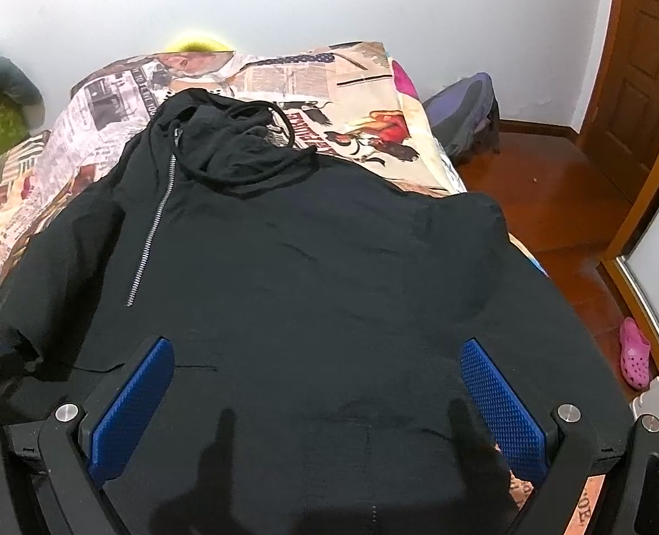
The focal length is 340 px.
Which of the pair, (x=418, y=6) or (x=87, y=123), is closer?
(x=87, y=123)

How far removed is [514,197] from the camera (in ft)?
4.062

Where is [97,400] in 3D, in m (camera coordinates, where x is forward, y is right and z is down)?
(0.068, -0.059, 0.035)

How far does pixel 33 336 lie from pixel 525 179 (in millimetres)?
1652

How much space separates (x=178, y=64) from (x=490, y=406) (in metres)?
0.801

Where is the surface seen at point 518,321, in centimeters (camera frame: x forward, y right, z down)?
(21.8, 13.7, 4.1)

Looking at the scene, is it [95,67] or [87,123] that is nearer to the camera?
[87,123]

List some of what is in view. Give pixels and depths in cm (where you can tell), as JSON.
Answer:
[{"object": "brown wooden door", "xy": [658, 43]}, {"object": "pink shoe", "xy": [635, 360]}, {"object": "bed cover", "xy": [325, 88], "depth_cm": 60.2}]

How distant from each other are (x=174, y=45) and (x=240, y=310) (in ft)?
4.579

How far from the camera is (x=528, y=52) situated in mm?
1258

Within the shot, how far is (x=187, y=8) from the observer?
96.9 cm

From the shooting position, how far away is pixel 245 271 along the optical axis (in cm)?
24.6

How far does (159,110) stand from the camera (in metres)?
0.382

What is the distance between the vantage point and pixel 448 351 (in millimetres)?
185

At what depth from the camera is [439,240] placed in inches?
9.94

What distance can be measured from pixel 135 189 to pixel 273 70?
1.391 feet

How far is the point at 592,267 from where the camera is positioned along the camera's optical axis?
3.226ft

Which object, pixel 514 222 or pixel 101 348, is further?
pixel 514 222
